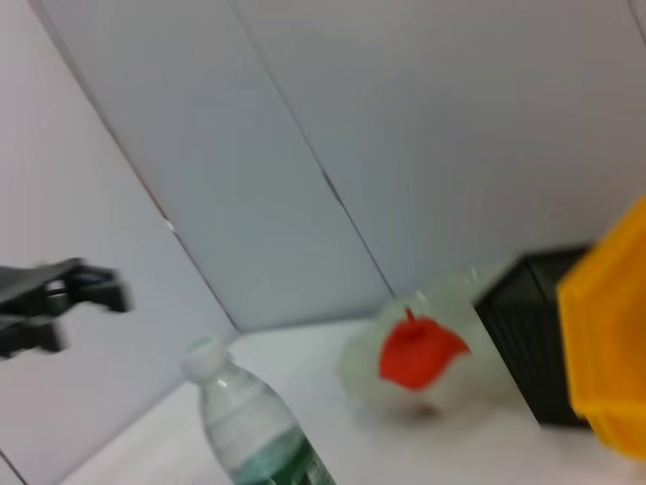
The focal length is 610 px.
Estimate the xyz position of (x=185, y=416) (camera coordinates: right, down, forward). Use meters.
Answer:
(-0.204, 0.245, 0.870)

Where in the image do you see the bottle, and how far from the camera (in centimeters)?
(257, 429), 42.0 centimeters

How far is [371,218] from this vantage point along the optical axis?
771mm

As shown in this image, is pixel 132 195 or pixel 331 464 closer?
pixel 331 464

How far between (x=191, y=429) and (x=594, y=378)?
1.955 ft

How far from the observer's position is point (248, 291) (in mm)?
1036

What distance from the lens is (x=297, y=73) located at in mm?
722

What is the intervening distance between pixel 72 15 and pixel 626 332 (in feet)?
2.972

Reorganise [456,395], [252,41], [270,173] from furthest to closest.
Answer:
[270,173]
[252,41]
[456,395]

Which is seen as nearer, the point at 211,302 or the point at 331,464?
the point at 331,464

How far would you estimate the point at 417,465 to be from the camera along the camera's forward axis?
479 millimetres

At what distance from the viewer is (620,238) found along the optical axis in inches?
15.12

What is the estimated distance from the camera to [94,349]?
3.173ft

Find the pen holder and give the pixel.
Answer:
(526, 338)

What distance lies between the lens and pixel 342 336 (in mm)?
825

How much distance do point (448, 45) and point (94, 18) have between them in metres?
0.583

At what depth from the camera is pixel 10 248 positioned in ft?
2.996

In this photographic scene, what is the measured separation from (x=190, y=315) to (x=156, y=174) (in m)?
0.252

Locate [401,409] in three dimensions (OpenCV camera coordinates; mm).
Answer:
(66, 152, 564)
